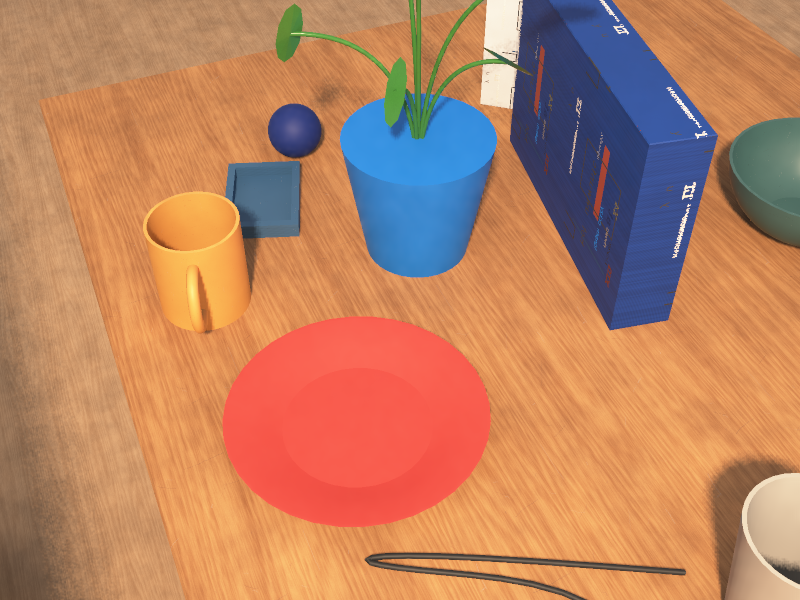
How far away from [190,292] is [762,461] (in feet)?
1.563

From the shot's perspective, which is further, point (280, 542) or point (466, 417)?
point (466, 417)

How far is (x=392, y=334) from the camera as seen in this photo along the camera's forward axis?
2.806 ft

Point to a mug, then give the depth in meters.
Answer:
[200, 268], 0.830 meters

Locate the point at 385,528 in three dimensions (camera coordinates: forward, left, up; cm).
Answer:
(73.7, 1.1, -17.0)

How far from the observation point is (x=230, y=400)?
798 millimetres

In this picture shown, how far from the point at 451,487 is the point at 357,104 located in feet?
1.791

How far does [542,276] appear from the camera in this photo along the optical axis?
931 mm

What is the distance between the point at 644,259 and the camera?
825 millimetres

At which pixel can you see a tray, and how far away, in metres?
[266,197], 1.011 metres

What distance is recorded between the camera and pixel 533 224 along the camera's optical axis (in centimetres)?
98.4

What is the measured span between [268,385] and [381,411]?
9.6 cm

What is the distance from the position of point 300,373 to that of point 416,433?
0.375 ft

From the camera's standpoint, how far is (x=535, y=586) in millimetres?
699

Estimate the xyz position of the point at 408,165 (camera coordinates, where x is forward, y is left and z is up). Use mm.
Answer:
(847, -7, 115)

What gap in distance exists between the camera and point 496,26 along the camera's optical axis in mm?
1062

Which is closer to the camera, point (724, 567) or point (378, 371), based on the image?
point (724, 567)

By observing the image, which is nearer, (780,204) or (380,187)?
(380,187)

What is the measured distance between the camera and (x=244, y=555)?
0.721 metres
